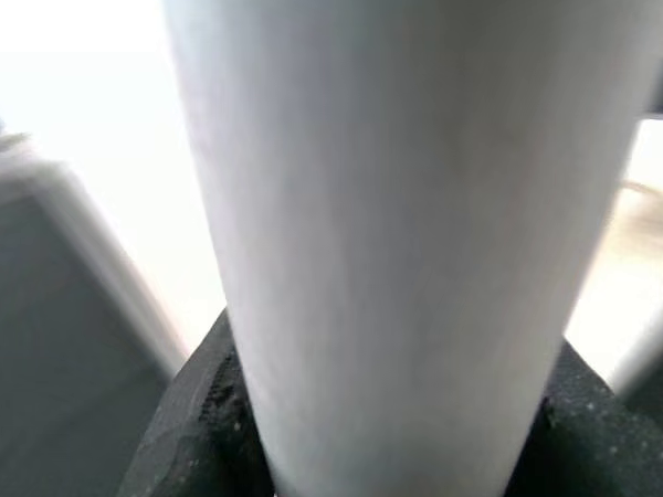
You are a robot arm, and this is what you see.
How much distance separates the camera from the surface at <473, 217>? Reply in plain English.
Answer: Roughly 4.6 centimeters from the viewpoint.
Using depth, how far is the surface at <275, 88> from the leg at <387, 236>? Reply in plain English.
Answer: Estimated: 1.9 centimeters.
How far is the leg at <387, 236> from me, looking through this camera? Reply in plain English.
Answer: Close to 4.7 centimeters.
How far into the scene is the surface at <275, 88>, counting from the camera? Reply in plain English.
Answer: It's 4.2 centimeters away.
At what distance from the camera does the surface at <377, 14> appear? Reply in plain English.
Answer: About 3.7 centimeters from the camera.
